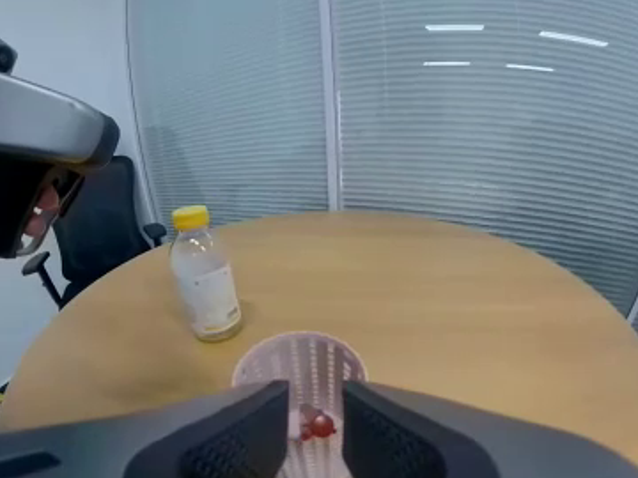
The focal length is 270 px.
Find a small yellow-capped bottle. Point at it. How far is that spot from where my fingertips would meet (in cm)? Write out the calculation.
Where the fingertips would meet: at (291, 369), depth ≈ 10.7 cm
Small yellow-capped bottle: at (204, 271), depth ≈ 29.9 cm
Forward = object depth − fingertip depth = 29.9 − 10.7 = 19.2 cm
Right of the fingertips ≈ -11.3 cm
Down from the fingertips ≈ -2.0 cm
Straight-line distance = √(forward² + right² + down²) = √(19.2² + (-11.3)² + (-2.0)²) = 22.4 cm
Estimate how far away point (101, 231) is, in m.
1.191
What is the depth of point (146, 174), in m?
1.314
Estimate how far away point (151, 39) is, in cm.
97.8
